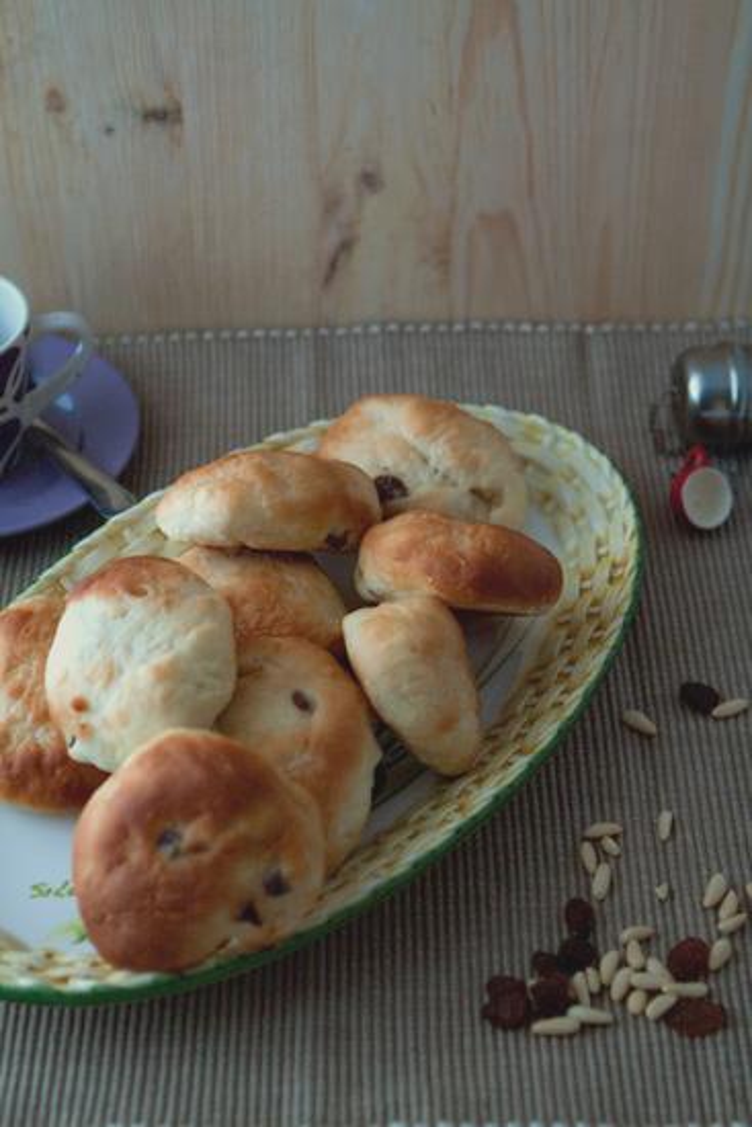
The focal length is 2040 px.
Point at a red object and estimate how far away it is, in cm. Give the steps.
Pixel: (683, 474)
Edge pixels: (673, 511), (701, 447)
Apparent size = sqrt((701 - 673)^2 + (511 - 447)^2) = 70 px
True size ≈ 3.0 cm
Depth = focal length * true size / apparent size = 2040 * 3.0 / 70 = 87.4 cm
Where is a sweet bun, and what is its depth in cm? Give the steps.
Pixel: (195, 855)
Edge pixels: (80, 908), (310, 800)
Apparent size = sqrt((310 - 80)^2 + (908 - 800)^2) = 254 px
True size ≈ 8.3 cm
Depth = focal length * true size / apparent size = 2040 * 8.3 / 254 = 66.7 cm
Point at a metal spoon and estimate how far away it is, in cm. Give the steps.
Pixel: (80, 470)
Edge pixels: (29, 423), (123, 511)
Apparent size = sqrt((123 - 29)^2 + (511 - 423)^2) = 129 px
True size ≈ 5.6 cm
Depth = focal length * true size / apparent size = 2040 * 5.6 / 129 = 88.6 cm
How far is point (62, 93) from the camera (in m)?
0.93
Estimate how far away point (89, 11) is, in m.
0.91
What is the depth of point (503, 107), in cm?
94.0
